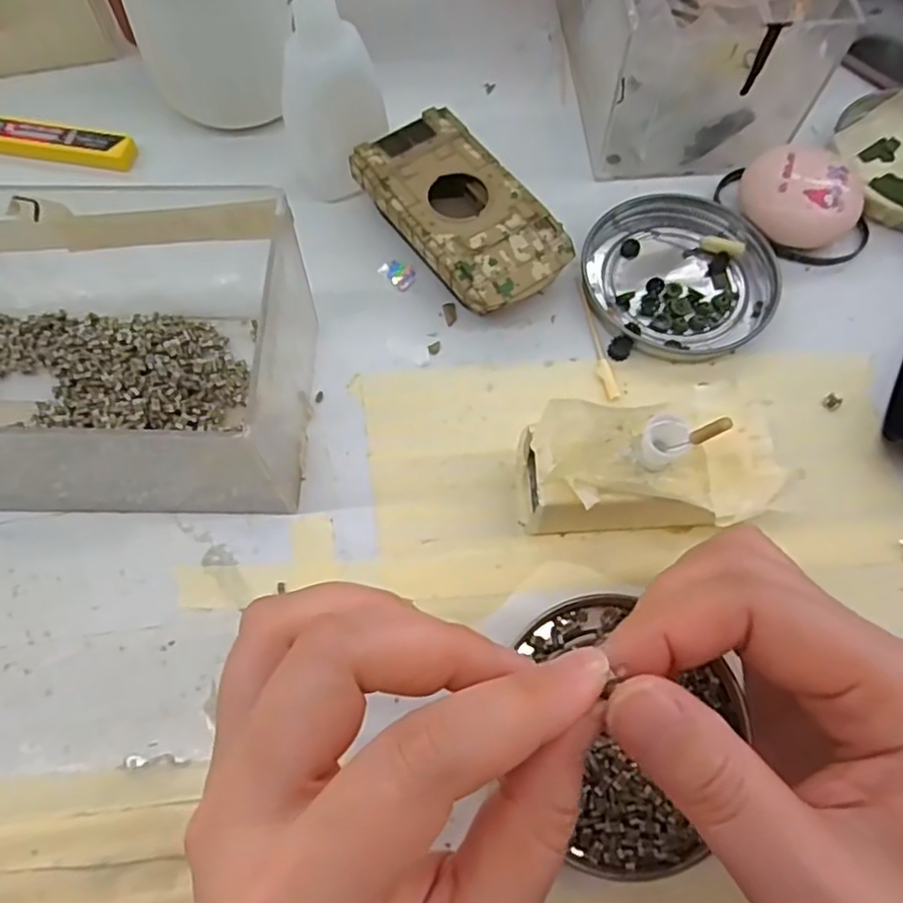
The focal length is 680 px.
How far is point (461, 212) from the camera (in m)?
0.271
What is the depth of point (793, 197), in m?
0.275
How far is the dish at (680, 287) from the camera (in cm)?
28.4
